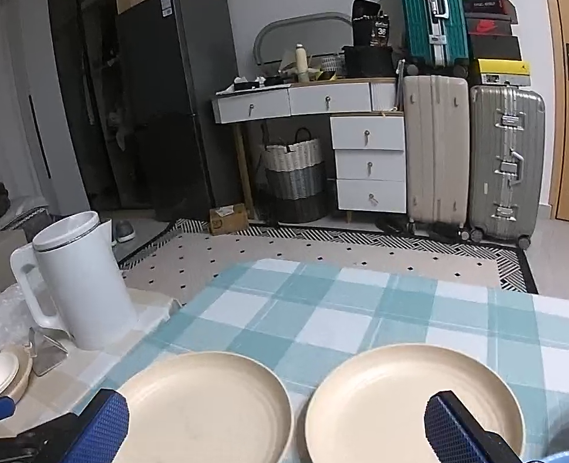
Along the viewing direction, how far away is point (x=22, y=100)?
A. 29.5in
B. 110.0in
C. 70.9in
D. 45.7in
B.
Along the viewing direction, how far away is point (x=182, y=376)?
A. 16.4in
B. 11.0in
A.
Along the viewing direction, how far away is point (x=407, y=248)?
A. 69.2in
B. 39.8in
A.
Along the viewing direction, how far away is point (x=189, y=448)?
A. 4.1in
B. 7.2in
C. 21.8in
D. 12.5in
D.
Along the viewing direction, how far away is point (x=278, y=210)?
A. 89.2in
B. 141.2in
A.
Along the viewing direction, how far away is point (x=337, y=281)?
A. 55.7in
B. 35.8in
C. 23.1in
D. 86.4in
C.
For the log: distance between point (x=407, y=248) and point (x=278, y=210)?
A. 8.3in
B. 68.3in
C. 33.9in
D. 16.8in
C.
